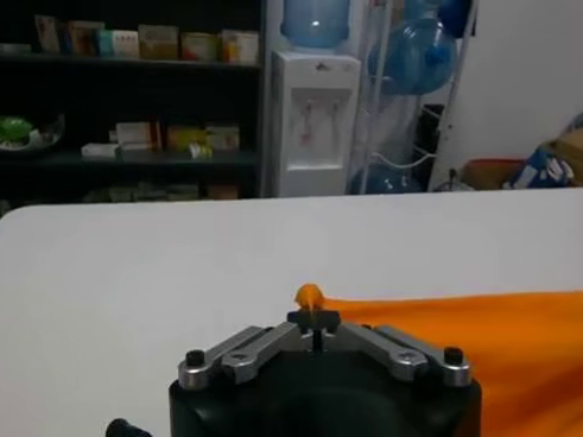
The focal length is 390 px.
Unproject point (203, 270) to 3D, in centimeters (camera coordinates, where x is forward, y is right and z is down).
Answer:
(42.6, -9.6, 5.6)

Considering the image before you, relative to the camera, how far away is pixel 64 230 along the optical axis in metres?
0.475

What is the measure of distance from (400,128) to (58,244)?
1.819m

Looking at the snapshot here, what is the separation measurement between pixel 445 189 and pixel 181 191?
135.4 centimetres

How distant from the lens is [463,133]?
206.5cm

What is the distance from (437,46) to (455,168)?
928mm

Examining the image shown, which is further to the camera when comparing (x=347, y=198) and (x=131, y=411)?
(x=347, y=198)

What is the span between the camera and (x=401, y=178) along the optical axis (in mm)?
1838

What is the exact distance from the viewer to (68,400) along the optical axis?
283mm

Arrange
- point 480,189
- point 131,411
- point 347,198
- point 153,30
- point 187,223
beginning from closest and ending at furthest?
point 131,411 < point 187,223 < point 347,198 < point 153,30 < point 480,189

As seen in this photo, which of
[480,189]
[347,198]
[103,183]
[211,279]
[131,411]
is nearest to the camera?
[131,411]

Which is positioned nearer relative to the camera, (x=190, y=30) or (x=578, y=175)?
(x=190, y=30)

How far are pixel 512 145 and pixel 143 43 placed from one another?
6.335 ft

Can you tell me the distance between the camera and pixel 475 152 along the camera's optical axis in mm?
2132

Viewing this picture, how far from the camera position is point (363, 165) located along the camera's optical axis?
187.8cm

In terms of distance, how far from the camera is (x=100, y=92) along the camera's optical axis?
1.656 metres

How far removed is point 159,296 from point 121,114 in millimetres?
1556

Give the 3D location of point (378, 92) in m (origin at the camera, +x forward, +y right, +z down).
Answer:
(1.559, 0.346, -0.504)

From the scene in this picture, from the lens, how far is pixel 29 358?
0.314 meters

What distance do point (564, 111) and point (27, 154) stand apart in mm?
2587

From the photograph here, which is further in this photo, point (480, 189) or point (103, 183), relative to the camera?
point (480, 189)

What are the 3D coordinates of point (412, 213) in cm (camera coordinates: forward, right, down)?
(57.2, 17.7, -0.8)

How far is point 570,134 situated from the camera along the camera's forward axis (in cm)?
207.6
